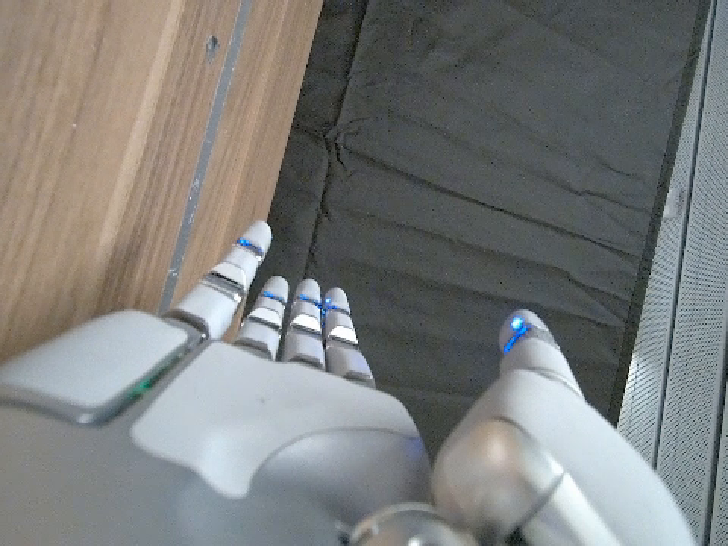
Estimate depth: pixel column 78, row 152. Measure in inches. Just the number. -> 5.6
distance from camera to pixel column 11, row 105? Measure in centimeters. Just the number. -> 11.2
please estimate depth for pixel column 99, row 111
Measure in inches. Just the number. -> 5.9
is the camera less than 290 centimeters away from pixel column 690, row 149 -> Yes
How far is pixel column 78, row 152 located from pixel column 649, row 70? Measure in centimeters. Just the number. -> 106.3
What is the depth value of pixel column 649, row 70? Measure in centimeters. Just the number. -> 76.7
